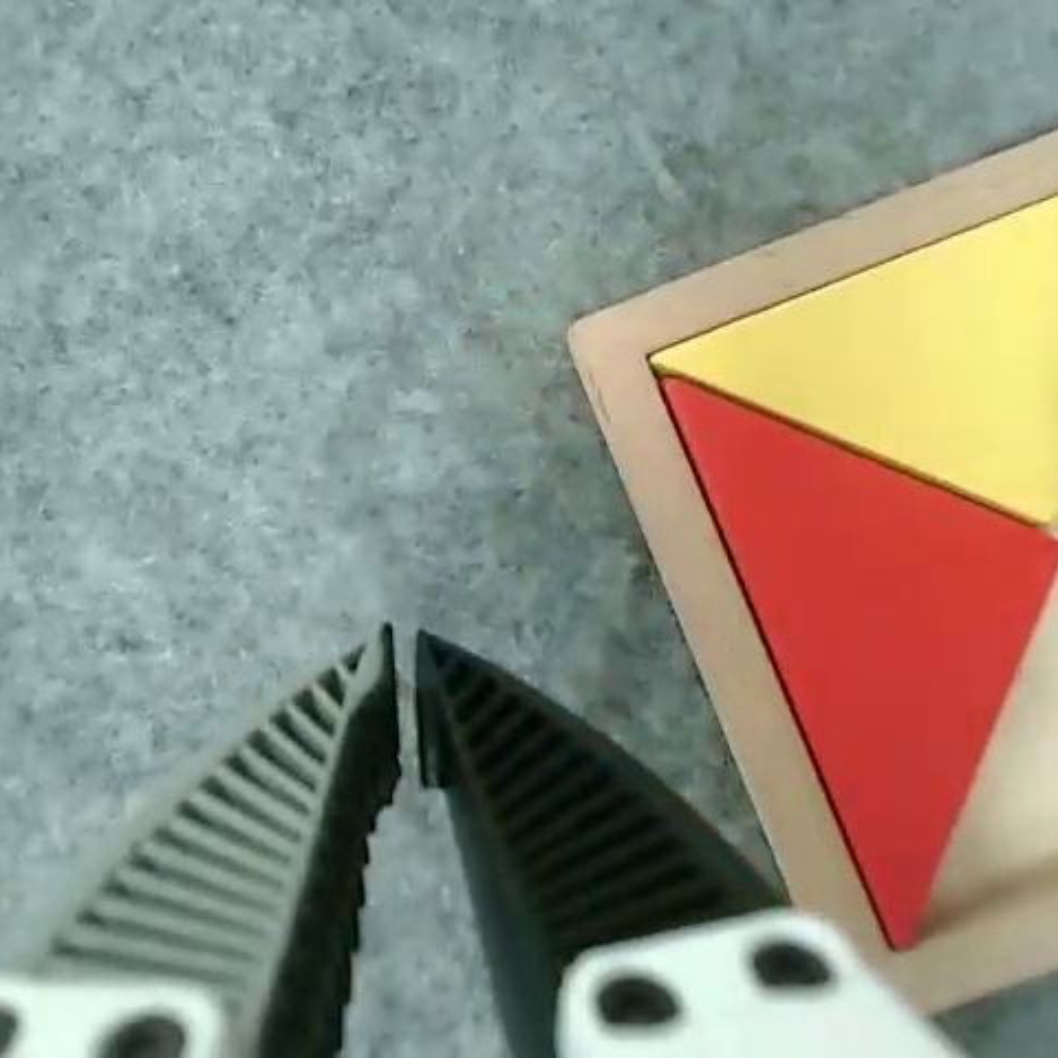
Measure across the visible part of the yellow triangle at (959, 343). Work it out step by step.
True size ≈ 4.8 cm
Opposite edges: (922, 247), (1030, 522)
Apparent size = √((1030 − 922)² + (522 − 247)²) = 295 px
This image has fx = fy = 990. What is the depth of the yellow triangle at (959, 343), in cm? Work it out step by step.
Distance from the camera = focal length × true size ÷ apparent size = 990 × 4.8 ÷ 295 = 16.1 cm
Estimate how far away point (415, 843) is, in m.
0.164
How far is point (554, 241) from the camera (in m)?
0.174
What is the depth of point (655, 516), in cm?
16.3
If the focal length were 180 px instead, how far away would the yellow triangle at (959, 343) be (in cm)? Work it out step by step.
Distance from the camera = focal length × true size ÷ apparent size = 180 × 4.8 ÷ 295 = 2.9 cm
